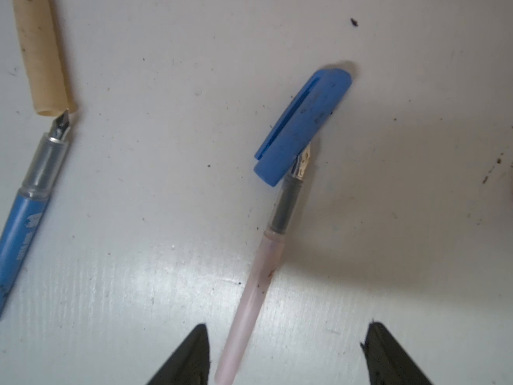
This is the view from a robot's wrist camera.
Query: If I crop a thin strip at a time from the left side, which of the blue pen seen at (32, 199) or the pale pink pen seen at (268, 255) stays in the picture longer?
Result: The pale pink pen
Query: To move the blue pen seen at (32, 199) away from the middle of the image, do I slide it right or left?
Result: Left
Query: Ranking the objects by how close they appear to the image's bottom edge, closest first, does the blue cap seen at (317, 100) rank above the blue pen seen at (32, 199)?
Result: No
Query: Would a line sliding down from the top of the photo reach the blue cap seen at (317, 100) before the blue pen seen at (32, 199)?
Result: Yes
